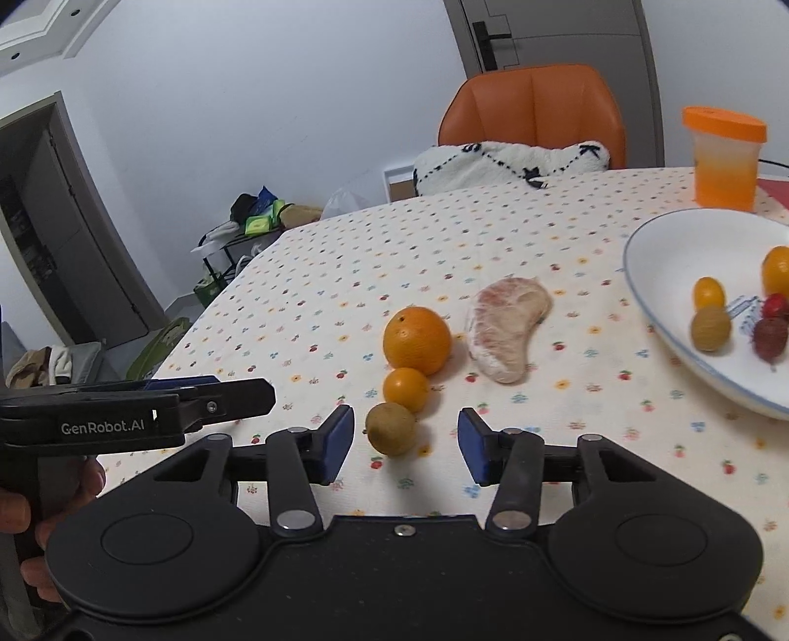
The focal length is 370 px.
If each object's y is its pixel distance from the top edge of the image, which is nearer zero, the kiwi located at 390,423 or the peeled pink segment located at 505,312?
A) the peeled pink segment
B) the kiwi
A)
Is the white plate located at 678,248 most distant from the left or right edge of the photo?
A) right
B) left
B)
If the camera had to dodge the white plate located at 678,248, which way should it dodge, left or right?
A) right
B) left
B)
